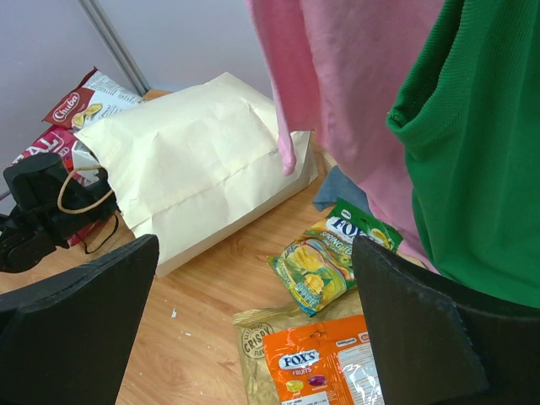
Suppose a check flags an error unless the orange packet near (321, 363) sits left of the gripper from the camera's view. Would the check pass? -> no
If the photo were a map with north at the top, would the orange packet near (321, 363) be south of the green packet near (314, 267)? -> yes
